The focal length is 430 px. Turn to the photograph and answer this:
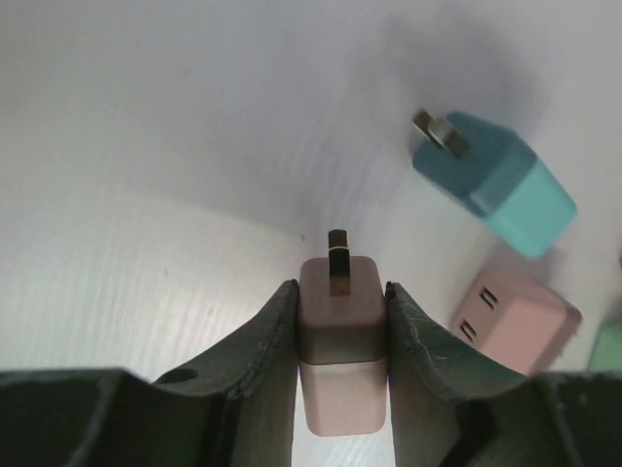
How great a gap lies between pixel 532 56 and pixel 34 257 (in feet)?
0.616

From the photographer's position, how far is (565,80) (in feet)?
0.529

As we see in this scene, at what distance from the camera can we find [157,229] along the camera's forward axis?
153 millimetres

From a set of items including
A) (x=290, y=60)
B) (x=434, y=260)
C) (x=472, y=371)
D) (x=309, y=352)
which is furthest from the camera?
(x=434, y=260)

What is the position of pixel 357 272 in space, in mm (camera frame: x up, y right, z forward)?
(-12, 14, 126)

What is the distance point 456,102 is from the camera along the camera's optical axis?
15.6 centimetres

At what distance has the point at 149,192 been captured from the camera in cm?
14.8

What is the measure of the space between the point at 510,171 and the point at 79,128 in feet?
0.429

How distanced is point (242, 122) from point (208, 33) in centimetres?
2.7

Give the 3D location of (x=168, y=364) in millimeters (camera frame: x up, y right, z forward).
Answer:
(-52, -56, 177)

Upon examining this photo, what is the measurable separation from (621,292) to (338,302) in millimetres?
190

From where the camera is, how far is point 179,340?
0.174 meters

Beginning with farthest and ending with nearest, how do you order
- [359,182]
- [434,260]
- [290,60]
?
[434,260]
[359,182]
[290,60]

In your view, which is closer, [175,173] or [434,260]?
[175,173]

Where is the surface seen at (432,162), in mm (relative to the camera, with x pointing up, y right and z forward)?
(24, 43, 147)

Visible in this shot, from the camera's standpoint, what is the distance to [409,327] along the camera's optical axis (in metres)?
0.097

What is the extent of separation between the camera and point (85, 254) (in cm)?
15.2

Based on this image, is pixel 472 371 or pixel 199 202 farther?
pixel 199 202

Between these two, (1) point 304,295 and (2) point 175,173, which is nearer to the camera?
(1) point 304,295

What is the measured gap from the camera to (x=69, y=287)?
0.510 feet

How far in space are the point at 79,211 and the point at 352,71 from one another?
10.0cm

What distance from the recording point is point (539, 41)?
153 mm

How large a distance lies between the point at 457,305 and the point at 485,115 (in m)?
0.087
